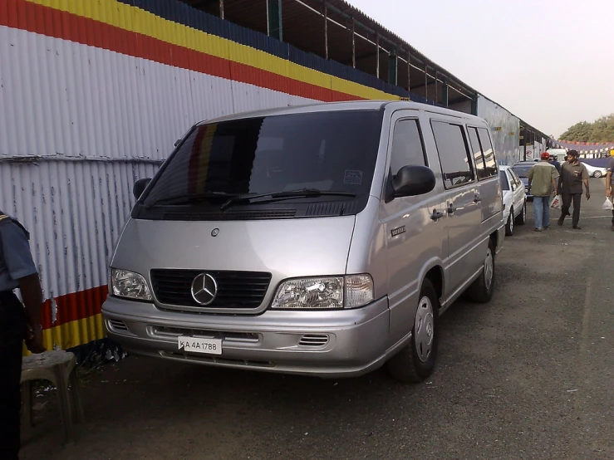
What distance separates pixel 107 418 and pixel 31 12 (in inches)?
129

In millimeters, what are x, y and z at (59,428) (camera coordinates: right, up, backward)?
(-1697, -1358, -3600)

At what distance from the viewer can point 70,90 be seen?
4.64 meters

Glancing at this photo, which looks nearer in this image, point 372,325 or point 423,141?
point 372,325

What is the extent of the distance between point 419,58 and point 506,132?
55.9ft

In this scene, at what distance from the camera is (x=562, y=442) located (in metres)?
3.10

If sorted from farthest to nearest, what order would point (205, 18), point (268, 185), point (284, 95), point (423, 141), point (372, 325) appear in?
point (284, 95)
point (205, 18)
point (423, 141)
point (268, 185)
point (372, 325)

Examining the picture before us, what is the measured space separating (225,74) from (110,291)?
165 inches

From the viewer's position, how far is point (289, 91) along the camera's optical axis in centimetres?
882

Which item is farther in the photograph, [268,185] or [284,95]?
[284,95]

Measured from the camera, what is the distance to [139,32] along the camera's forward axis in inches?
214

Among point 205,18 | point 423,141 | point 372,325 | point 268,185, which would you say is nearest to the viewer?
point 372,325

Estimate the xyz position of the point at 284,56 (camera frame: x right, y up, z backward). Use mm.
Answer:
(-373, 2897, -8742)

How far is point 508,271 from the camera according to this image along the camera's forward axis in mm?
8062

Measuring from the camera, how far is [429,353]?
13.4 ft

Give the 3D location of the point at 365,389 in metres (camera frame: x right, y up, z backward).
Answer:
(0.45, -1.20, -3.96)

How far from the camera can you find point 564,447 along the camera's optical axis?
305cm

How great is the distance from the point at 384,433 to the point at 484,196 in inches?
132

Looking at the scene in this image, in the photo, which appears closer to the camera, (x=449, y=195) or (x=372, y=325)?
(x=372, y=325)

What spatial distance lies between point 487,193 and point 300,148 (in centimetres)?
305

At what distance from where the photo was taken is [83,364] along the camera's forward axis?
15.2 feet

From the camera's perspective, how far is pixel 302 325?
2936 mm

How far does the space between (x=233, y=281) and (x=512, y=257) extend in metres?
7.29
